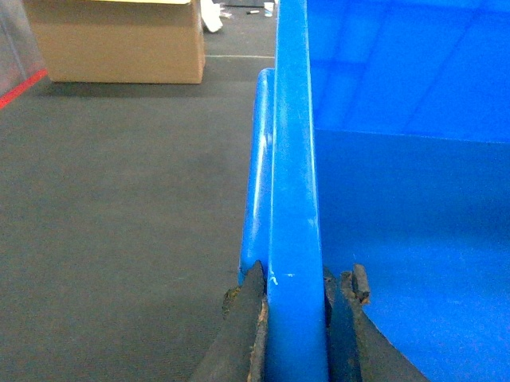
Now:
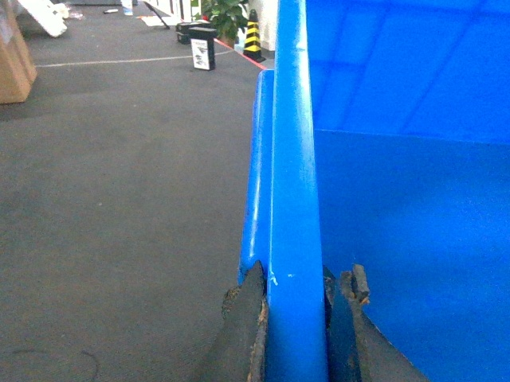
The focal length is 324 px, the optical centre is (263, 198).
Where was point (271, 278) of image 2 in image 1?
on the gripper
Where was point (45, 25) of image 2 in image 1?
[206, 21]
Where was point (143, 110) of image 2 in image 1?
hidden
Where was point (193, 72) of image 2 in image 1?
hidden
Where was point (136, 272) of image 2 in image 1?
hidden
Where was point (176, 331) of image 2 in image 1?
hidden
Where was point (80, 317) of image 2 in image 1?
hidden
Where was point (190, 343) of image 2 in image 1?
hidden
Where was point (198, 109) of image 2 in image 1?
hidden
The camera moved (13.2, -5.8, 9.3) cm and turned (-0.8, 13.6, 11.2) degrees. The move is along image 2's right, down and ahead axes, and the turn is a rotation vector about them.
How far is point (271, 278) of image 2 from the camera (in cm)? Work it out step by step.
Match in image 1: it moves with the camera, so can't triangulate
Depth by eye ~ 8.3 cm
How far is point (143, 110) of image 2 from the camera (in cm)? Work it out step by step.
Match in image 1: hidden, so can't triangulate
Depth by eye ~ 89.3 cm
